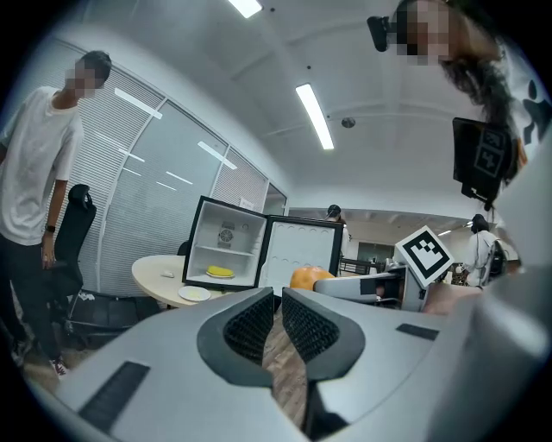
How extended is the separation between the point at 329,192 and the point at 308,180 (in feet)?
2.20

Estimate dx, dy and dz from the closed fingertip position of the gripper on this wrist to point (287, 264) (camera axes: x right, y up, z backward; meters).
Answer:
(0.047, -0.168, -0.538)

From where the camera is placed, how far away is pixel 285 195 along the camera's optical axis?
3.22m

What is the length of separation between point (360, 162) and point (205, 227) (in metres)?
3.25

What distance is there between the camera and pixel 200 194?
1.54m

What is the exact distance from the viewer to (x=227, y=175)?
187.3 centimetres

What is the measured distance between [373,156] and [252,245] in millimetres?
3259

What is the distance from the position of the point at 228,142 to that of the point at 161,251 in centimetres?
178.1

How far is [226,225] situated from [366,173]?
298.5 centimetres

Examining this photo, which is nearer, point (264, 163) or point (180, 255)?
point (180, 255)

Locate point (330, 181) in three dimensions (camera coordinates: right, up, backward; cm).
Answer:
(125.5, 93.0, -284.8)

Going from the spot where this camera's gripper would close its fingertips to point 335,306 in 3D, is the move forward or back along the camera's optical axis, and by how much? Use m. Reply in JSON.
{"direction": "back", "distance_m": 0.042}

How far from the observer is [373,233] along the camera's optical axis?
127.02 inches

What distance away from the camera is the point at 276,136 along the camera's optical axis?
263.3 cm

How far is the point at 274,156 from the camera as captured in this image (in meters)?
2.79

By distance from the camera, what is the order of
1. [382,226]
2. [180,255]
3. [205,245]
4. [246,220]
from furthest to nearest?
[382,226] → [180,255] → [246,220] → [205,245]

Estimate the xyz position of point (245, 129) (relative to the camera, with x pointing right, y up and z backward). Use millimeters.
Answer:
(-572, 1662, -2046)

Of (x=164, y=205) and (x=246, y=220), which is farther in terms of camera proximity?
(x=164, y=205)

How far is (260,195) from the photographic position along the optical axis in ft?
8.22

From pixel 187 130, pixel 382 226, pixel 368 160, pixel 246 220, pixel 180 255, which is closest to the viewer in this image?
pixel 246 220

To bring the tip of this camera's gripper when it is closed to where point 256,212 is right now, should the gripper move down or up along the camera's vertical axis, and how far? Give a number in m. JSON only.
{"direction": "up", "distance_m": 0.105}

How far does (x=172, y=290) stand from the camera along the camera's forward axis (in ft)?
1.52

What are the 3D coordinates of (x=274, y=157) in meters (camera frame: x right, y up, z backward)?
(-0.052, 1.461, -2.797)

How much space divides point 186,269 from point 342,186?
3.05 m

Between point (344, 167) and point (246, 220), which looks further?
point (344, 167)

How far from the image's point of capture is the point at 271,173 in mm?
2744

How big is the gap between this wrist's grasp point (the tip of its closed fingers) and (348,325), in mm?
66
